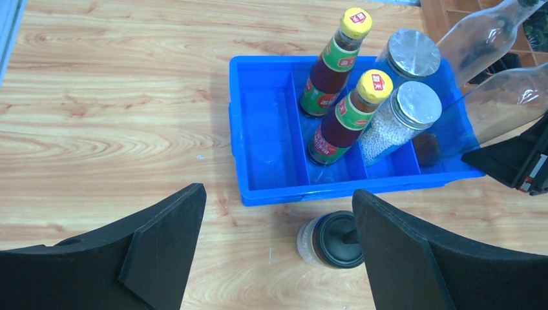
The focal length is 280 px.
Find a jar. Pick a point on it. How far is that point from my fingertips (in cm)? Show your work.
Where the fingertips would meet: pixel (277, 192), depth: about 14.9 cm
Jar: pixel (410, 111), depth: about 30.7 cm
Forward = object depth - fingertip depth = 30.7 - 14.9 = 15.8 cm
Right of the fingertips: about 14.6 cm
Down from the fingertips: about -7.0 cm
Straight-line distance = sqrt(forward^2 + right^2 + down^2) = sqrt(15.8^2 + 14.6^2 + (-7.0)^2) = 22.6 cm
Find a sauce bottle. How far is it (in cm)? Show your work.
Pixel: (329, 72)
Edge pixels: (319, 55), (350, 70)
Size in pixels = sqrt((350 - 319)^2 + (70 - 55)^2) = 34 px
Physical size: about 4.2 cm
Distance = focal length * physical size / size in pixels = 280 * 4.2 / 34 = 34.6 cm
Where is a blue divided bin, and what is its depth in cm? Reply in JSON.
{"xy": [280, 179], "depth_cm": 41.5}
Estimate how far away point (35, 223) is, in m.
0.353
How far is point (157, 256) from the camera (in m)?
0.093
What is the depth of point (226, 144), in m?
0.429
